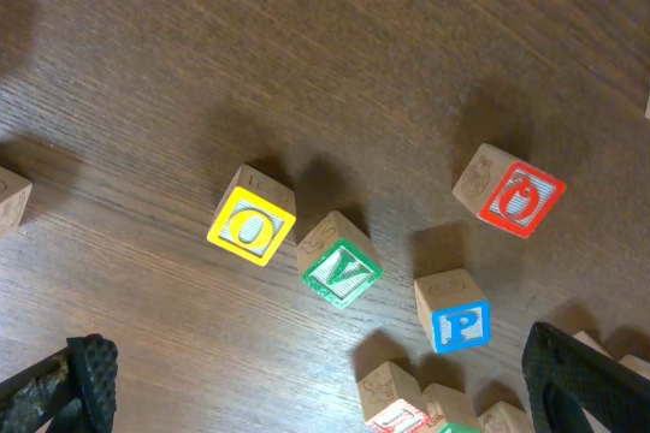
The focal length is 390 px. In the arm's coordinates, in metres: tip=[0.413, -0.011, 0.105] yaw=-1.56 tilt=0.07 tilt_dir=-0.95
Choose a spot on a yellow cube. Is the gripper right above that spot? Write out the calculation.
Yellow cube: at (254, 218)
Spot straight below the gripper: (294, 215)
Gap right in the picture ~ -0.018 m
Gap up in the picture ~ -0.001 m
Picture right, in the arm's axes = (cos(yaw), sin(yaw)) = (cos(-1.56), sin(-1.56)) = (0.011, -1.000)
Picture up, in the arm's axes = (-sin(yaw), cos(yaw)) = (1.000, 0.011)
Move = gap right * picture right + gap up * picture up = -0.018 * (0.011, -1.000) + (-0.001) * (1.000, 0.011) = (-0.001, 0.018) m
Goal = tip + move = (0.413, -0.011) + (-0.001, 0.018) = (0.412, 0.007) m
Distance to move = sqrt((-0.001)**2 + 0.018**2) = 0.018 m
Lined up (within 0.02 m)? 0.018 < 0.02, so yes
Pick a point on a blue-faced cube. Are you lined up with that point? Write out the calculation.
Blue-faced cube: at (453, 304)
Spot straight below the gripper: (294, 215)
Gap right in the picture ~ 0.081 m
Gap up in the picture ~ -0.052 m
Picture right, in the arm's axes = (cos(yaw), sin(yaw)) = (cos(-1.56), sin(-1.56)) = (0.011, -1.000)
Picture up, in the arm's axes = (-sin(yaw), cos(yaw)) = (1.000, 0.011)
Move = gap right * picture right + gap up * picture up = 0.081 * (0.011, -1.000) + (-0.052) * (1.000, 0.011) = (-0.051, -0.082) m
Goal = tip + move = (0.413, -0.011) + (-0.051, -0.082) = (0.362, -0.093) m
Distance to move = sqrt((-0.051)**2 + (-0.082)**2) = 0.097 m
Lined up (within 0.02 m)? 0.097 >= 0.02, so no
